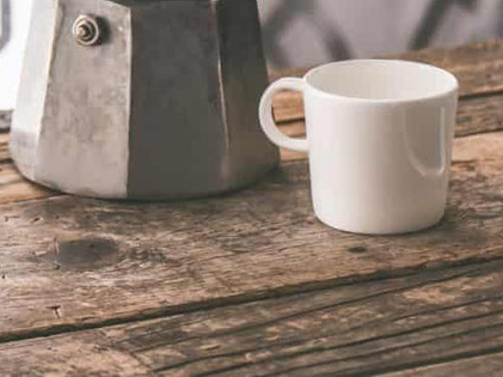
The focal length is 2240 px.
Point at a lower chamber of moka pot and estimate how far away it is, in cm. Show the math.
Location: (142, 91)
Edge pixels: (17, 97), (264, 86)
Size in the image = √((264 - 17)² + (97 - 86)²) = 247 px
Real size ≈ 9.8 cm
Distance = focal length · real size / size in the image = 2240 · 9.8 / 247 = 88.9 cm
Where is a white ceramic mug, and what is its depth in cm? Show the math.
Location: (373, 140)
Edge pixels: (317, 67), (435, 222)
Size in the image = √((435 - 317)² + (222 - 67)²) = 195 px
Real size ≈ 7.4 cm
Distance = focal length · real size / size in the image = 2240 · 7.4 / 195 = 85.0 cm
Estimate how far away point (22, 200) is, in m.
0.899
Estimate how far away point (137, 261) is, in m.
0.838
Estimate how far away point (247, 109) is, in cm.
90.0
